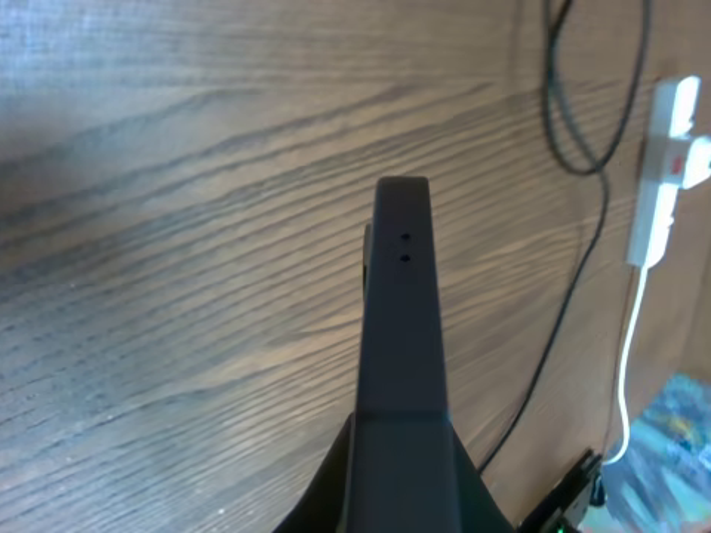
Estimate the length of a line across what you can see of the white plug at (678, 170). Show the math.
Actual span ≈ 19.8 cm
Opposite edges: (665, 253), (694, 76)
Apparent span = √((694 − 665)² + (253 − 76)²) = 179 px
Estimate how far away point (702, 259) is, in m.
0.850
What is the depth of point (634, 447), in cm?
108.4
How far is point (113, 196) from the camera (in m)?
0.174
